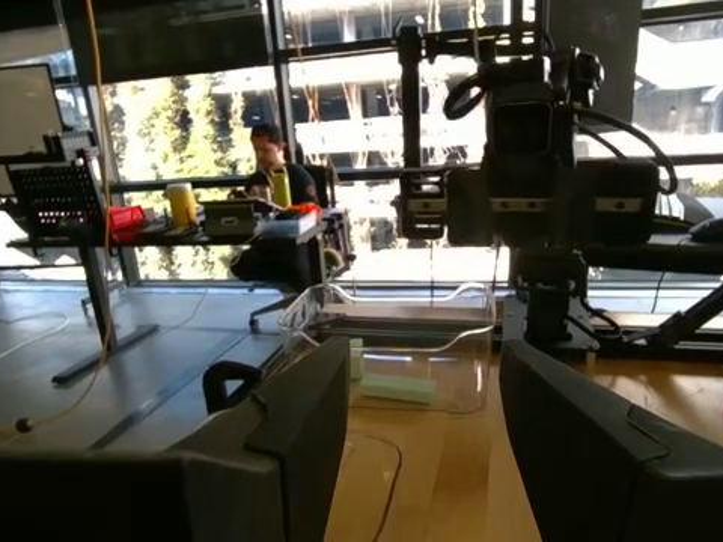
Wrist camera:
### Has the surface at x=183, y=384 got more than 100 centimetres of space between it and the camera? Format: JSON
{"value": true}

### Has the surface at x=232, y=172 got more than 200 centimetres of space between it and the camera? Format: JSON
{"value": true}

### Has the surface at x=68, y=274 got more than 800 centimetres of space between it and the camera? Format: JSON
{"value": false}

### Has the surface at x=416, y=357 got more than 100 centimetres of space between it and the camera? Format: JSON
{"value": false}

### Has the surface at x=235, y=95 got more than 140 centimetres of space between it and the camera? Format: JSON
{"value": true}

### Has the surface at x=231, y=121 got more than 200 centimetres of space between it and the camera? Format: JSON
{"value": true}

